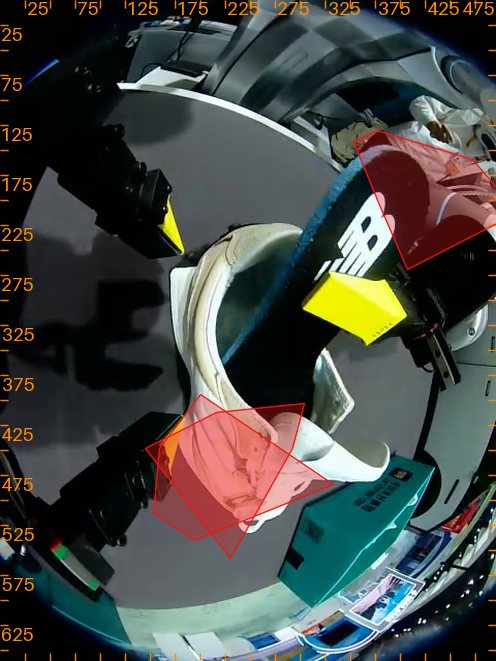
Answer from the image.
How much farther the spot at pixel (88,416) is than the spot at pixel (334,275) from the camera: 7.1 centimetres.
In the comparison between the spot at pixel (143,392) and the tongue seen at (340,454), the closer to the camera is the tongue seen at (340,454).
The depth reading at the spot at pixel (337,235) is 6.1 centimetres.
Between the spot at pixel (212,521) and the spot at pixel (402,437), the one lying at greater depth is the spot at pixel (402,437).
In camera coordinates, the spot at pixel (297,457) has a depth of 9.1 centimetres.
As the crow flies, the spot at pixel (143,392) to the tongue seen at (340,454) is 16.6 centimetres.
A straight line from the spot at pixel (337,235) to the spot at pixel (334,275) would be 1.5 centimetres long.
